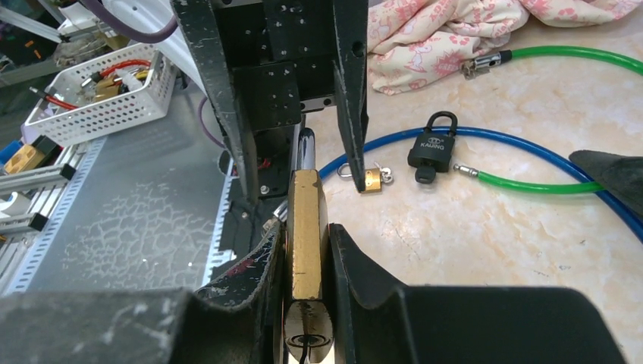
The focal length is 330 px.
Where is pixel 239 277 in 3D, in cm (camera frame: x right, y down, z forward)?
(-2.1, 2.4, 8.5)

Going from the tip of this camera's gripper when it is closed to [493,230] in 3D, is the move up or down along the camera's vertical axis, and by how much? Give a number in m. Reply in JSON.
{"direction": "down", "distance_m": 0.035}

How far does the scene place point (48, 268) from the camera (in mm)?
553

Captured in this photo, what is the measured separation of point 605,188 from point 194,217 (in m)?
0.546

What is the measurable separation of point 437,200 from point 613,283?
0.194 meters

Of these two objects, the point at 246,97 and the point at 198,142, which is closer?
the point at 246,97

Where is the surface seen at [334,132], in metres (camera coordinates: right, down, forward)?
(0.022, -0.088, 0.558)

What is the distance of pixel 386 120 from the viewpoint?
541 millimetres

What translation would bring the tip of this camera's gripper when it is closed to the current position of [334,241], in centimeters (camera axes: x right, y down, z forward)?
(0.8, 0.0, -3.1)

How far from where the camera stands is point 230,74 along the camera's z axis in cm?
18.5

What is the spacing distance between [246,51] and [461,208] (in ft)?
1.104

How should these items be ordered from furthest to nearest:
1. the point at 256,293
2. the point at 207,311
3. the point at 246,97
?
the point at 246,97
the point at 256,293
the point at 207,311

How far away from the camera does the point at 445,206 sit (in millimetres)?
426

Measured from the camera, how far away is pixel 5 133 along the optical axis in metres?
2.534

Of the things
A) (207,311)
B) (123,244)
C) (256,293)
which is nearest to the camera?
(207,311)

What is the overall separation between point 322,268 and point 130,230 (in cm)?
56.1

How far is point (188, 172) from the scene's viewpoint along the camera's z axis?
597 millimetres

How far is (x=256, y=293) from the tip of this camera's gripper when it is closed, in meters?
0.079

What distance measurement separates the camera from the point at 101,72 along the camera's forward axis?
807 mm

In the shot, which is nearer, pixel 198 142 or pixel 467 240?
pixel 467 240

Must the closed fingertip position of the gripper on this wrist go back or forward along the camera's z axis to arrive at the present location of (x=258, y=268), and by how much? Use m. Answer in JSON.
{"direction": "back", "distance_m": 0.058}

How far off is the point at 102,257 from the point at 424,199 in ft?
1.694

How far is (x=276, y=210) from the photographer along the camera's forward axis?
1.558 ft

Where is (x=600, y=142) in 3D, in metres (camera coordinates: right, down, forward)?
(0.357, -0.053, 0.414)

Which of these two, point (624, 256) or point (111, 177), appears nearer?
point (624, 256)

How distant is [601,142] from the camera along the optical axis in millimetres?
415
